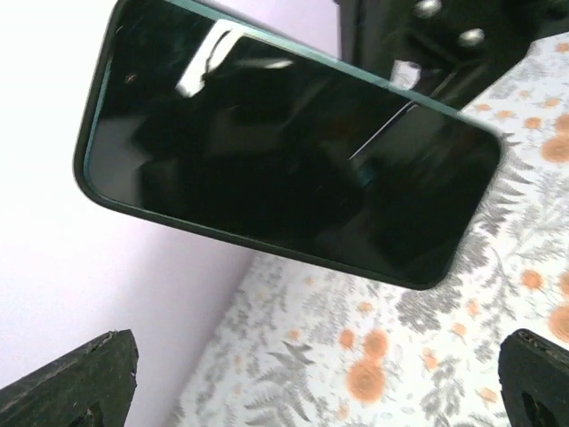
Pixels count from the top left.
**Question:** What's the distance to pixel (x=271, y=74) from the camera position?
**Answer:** It's roughly 0.126 m from the lens.

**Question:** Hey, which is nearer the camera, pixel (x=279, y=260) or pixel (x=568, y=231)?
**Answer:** Pixel (x=568, y=231) sits closer.

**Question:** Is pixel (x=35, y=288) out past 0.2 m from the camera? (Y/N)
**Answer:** Y

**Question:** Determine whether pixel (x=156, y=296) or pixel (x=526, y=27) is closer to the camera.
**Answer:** Pixel (x=526, y=27) is closest.

